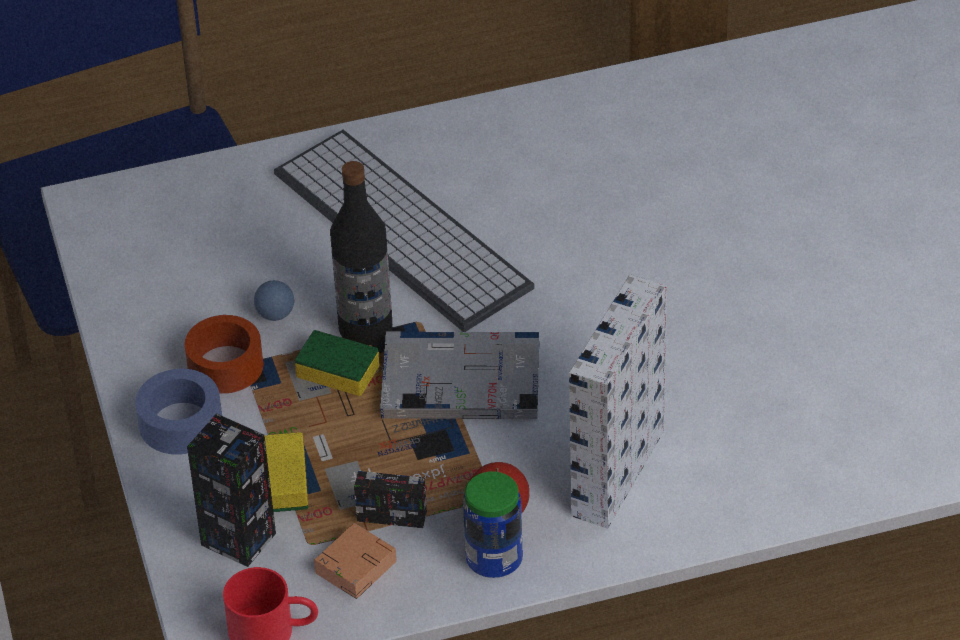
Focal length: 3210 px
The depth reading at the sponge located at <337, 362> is 4.39 meters.
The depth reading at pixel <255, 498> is 4.13 meters.
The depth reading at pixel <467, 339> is 4.43 meters.
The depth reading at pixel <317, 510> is 4.25 meters.
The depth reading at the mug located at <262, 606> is 4.14 meters.
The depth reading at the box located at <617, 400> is 4.08 meters.
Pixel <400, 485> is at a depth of 4.18 meters.
